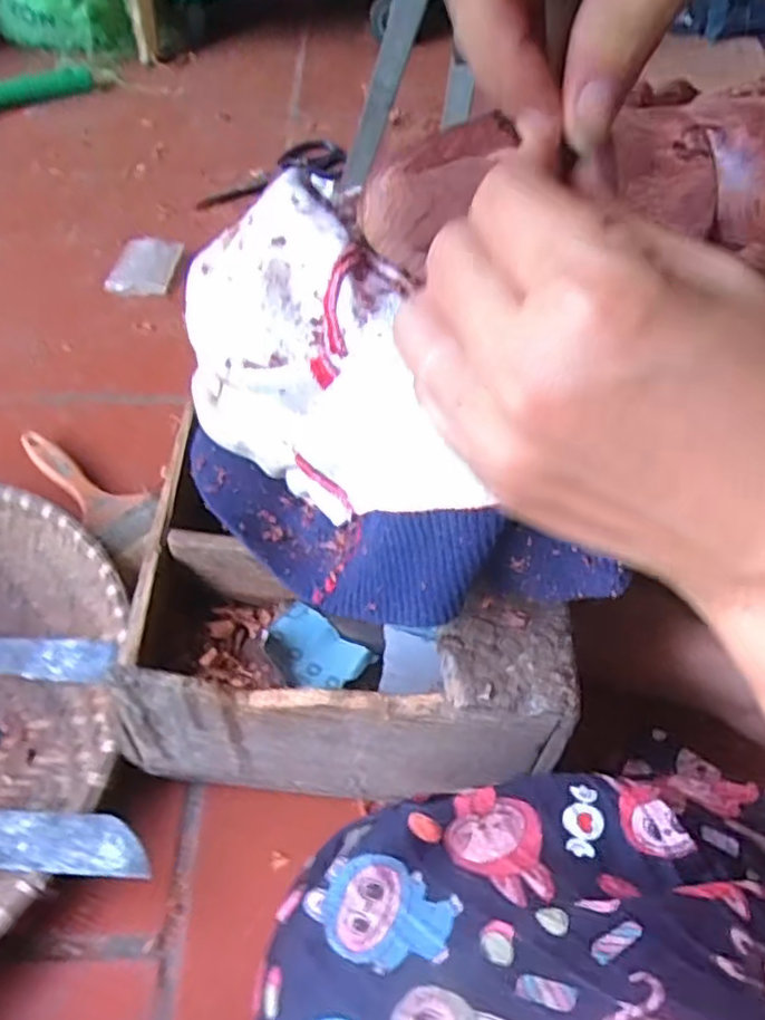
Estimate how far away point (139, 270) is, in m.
0.717
